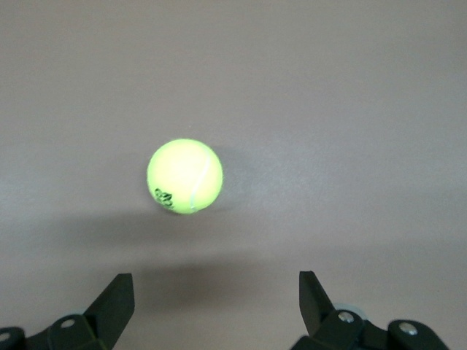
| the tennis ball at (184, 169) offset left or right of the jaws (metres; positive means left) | 0.030 |
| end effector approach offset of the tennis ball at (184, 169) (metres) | 0.076 |
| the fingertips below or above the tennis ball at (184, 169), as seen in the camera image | below |
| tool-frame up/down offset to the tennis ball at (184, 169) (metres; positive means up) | 0.057 |
